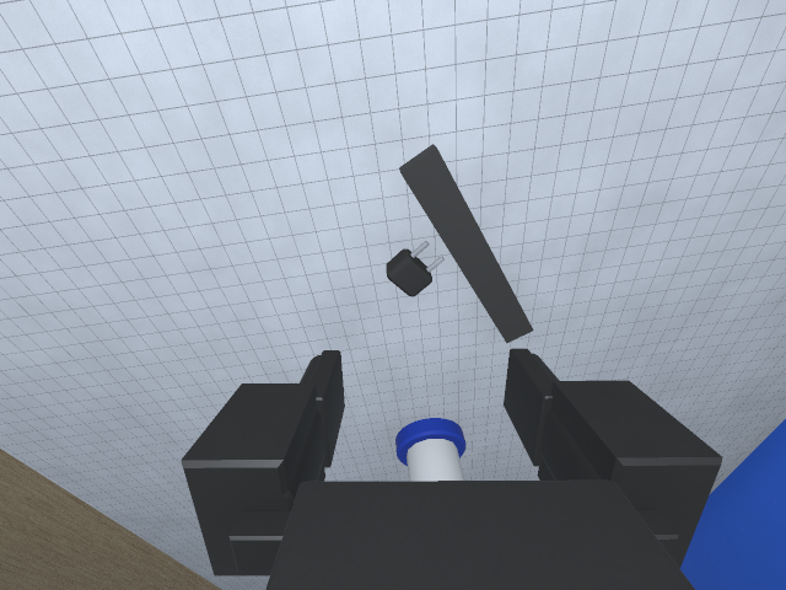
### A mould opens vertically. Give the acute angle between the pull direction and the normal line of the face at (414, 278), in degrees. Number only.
1

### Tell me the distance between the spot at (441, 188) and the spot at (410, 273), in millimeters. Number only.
66

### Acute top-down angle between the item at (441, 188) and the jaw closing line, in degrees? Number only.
58

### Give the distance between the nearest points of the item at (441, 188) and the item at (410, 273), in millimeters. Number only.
7

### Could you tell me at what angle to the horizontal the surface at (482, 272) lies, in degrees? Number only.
0

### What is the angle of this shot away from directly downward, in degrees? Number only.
35

